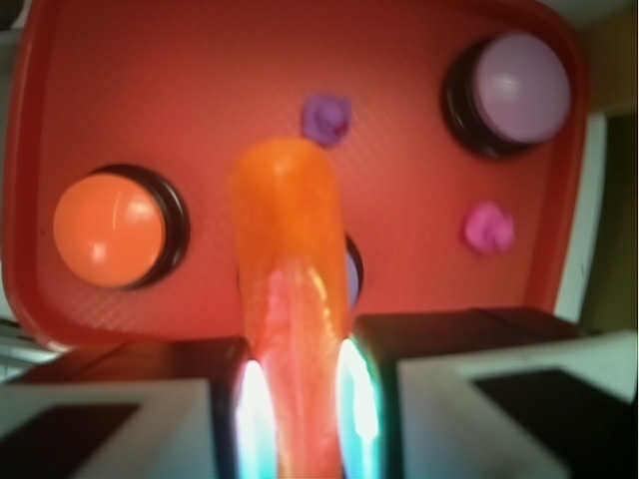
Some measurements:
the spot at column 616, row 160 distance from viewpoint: 241 mm.
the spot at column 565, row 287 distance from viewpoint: 262 mm.
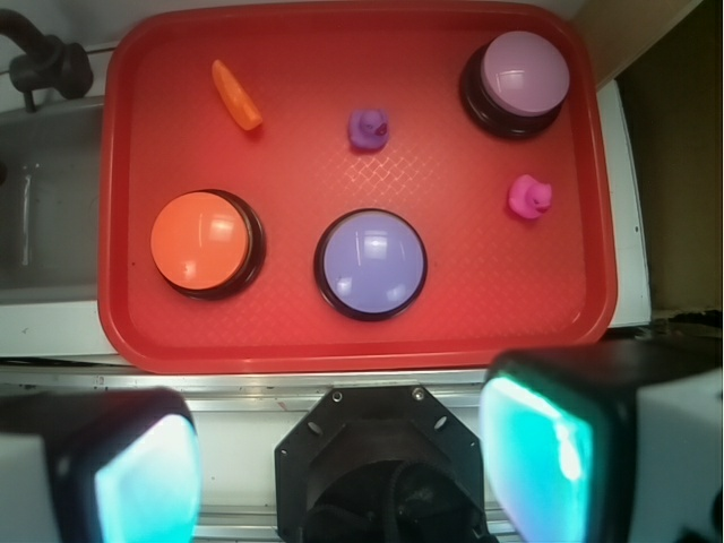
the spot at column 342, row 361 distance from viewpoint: 287 mm.
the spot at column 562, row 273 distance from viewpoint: 305 mm.
